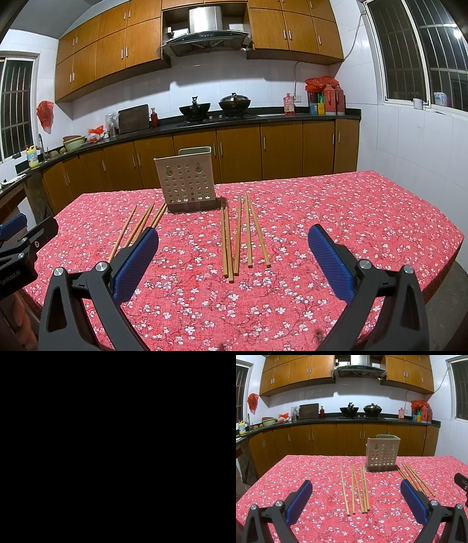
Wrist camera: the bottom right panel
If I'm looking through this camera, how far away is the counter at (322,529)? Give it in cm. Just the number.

18.6

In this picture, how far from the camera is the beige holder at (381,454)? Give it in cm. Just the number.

41.4

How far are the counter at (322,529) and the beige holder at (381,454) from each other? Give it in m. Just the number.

0.338

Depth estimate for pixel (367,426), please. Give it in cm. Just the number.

151.7

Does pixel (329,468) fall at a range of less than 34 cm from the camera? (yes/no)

no

